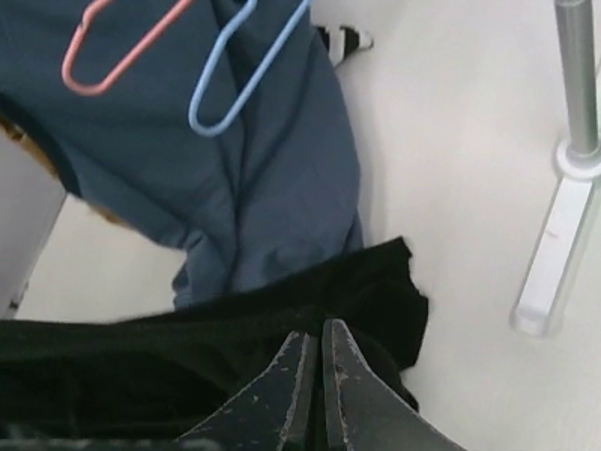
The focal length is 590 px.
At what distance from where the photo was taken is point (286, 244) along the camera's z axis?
65.6cm

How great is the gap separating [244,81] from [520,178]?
0.324 meters

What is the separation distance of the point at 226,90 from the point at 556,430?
0.480 meters

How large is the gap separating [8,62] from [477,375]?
19.91 inches

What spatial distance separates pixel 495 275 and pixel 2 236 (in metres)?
0.710

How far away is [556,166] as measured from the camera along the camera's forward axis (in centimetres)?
57.9

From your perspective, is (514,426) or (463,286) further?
(463,286)

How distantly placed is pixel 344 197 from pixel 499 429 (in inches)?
11.09

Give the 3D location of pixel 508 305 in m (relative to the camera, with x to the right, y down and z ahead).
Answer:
(0.205, 0.079, 0.566)

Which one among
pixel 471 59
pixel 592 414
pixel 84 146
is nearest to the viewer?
pixel 592 414

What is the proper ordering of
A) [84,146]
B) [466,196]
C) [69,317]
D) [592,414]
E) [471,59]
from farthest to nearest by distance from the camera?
[69,317] → [471,59] → [466,196] → [84,146] → [592,414]

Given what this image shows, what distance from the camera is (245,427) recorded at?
0.082 m

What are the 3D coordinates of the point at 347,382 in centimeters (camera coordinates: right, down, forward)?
(0.8, 2.7, 10.0)

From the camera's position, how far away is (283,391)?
0.096m

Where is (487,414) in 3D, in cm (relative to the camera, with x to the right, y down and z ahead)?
(17.7, 17.8, 54.0)

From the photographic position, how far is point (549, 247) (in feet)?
1.814

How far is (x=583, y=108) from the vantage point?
48.0cm

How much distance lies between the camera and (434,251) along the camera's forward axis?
0.618 m

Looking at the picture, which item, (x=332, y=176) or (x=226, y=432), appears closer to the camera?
(x=226, y=432)

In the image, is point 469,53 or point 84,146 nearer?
point 84,146

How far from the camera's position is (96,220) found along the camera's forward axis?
842 mm

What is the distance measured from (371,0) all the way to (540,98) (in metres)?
0.269

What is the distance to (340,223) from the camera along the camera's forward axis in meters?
0.627
